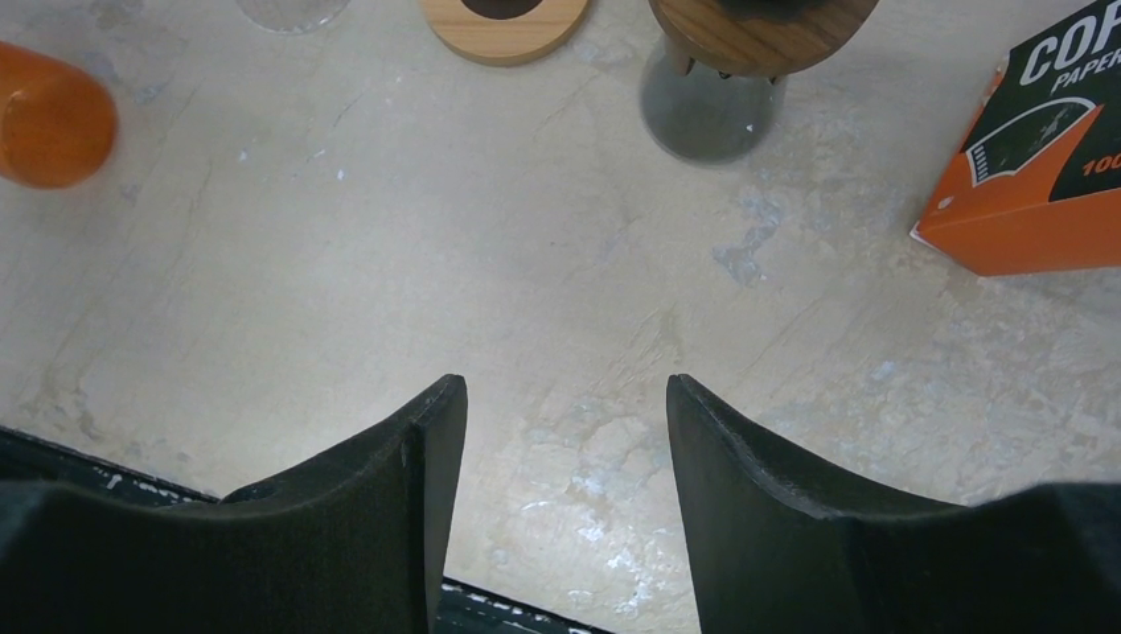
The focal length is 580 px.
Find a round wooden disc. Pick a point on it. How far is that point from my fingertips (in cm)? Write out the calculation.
Where the fingertips would meet: at (564, 385), depth: about 15.0 cm
Round wooden disc: at (496, 42), depth: about 37.4 cm
Forward = object depth - fingertip depth = 37.4 - 15.0 = 22.4 cm
Right of the fingertips: about -4.7 cm
Down from the fingertips: about -20.1 cm
Straight-line distance = sqrt(forward^2 + right^2 + down^2) = sqrt(22.4^2 + (-4.7)^2 + (-20.1)^2) = 30.5 cm
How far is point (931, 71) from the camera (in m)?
0.365
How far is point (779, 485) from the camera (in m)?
0.077
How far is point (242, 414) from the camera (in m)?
0.382
